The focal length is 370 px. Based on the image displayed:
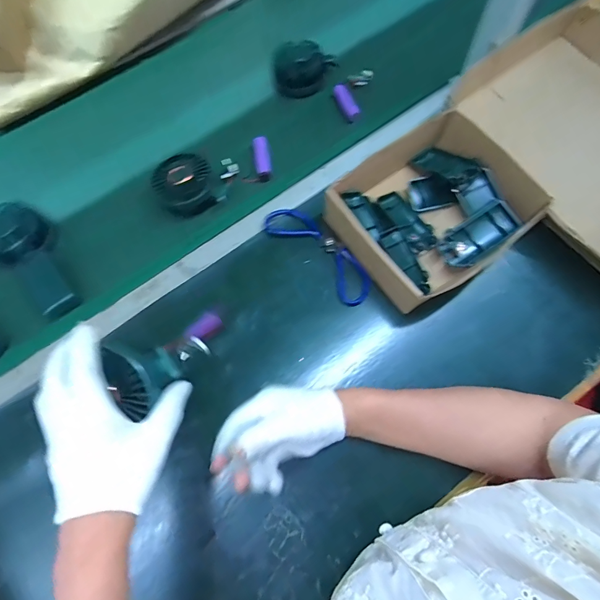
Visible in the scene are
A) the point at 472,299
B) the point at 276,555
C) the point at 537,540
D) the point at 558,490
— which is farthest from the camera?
the point at 472,299

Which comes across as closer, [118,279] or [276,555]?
[276,555]

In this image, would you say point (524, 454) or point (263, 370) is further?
point (263, 370)

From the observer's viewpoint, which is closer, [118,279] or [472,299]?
[472,299]

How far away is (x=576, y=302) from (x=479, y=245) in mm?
145

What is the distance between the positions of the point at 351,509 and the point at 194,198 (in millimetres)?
441

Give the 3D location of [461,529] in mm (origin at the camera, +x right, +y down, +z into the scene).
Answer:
(123, 175, 282)

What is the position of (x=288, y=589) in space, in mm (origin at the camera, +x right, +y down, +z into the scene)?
(-12, 295, 378)

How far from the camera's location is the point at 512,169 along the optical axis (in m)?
0.453

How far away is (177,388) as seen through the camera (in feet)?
1.110

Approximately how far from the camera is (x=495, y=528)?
0.876 ft

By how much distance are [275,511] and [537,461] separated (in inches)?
10.63

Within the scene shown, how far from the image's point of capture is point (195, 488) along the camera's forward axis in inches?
16.46

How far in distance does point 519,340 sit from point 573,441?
169 millimetres

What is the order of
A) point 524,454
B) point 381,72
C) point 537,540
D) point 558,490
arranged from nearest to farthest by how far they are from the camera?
point 537,540, point 558,490, point 524,454, point 381,72

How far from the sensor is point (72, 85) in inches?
24.88

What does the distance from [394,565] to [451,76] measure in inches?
24.67

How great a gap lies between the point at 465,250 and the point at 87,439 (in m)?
0.451

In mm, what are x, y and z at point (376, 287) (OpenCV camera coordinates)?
(98, -16, 474)

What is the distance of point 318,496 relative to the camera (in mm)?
406

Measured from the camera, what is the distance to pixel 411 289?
406mm

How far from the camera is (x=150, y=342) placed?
467 mm

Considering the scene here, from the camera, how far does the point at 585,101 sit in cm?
67.4
